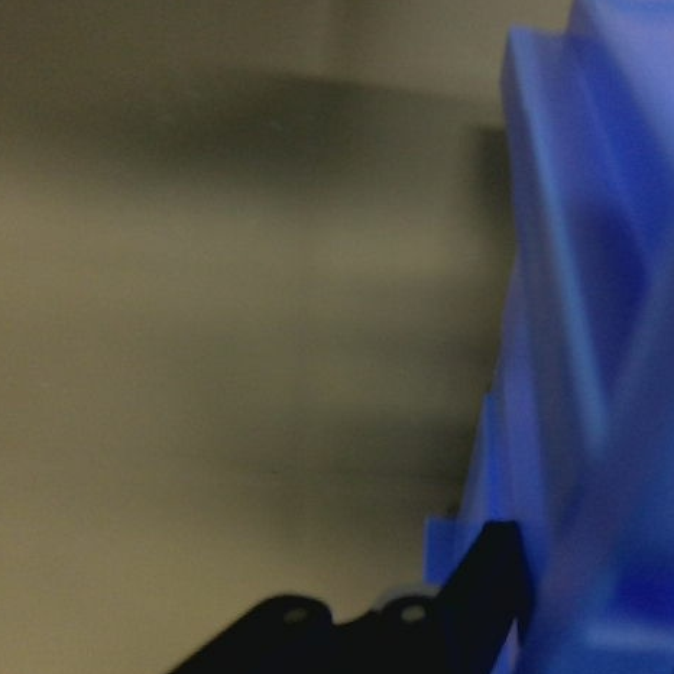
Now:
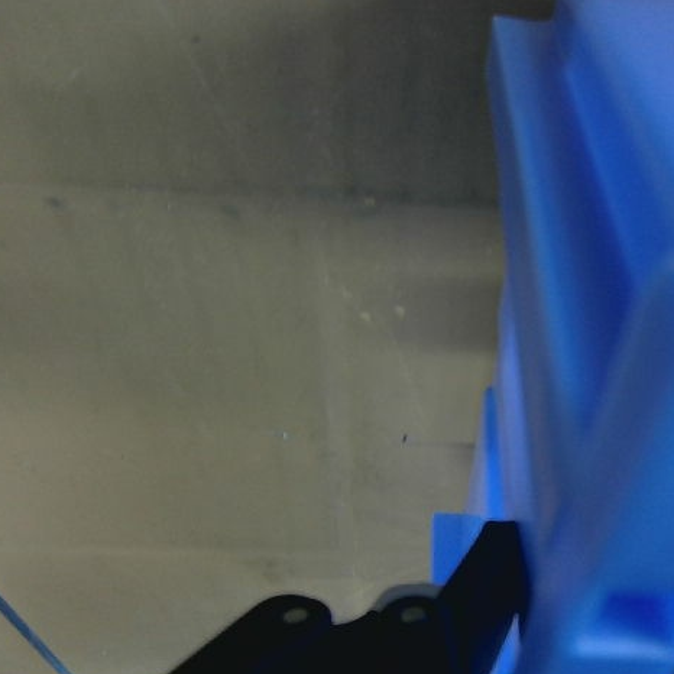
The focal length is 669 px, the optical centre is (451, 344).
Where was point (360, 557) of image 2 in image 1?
out of view
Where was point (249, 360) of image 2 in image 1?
out of view
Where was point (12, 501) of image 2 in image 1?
out of view
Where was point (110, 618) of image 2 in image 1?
out of view
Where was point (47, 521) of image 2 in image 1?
out of view
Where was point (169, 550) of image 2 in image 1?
out of view
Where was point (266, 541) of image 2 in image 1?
out of view
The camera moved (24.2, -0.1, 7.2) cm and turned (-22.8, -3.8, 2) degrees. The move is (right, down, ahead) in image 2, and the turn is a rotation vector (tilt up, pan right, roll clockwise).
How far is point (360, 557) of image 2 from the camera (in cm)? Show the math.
Match in image 1: out of view, so can't triangulate
Estimated depth ~ 40.2 cm
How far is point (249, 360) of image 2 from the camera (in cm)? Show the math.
Match in image 1: out of view, so can't triangulate
Estimated depth ~ 28.5 cm
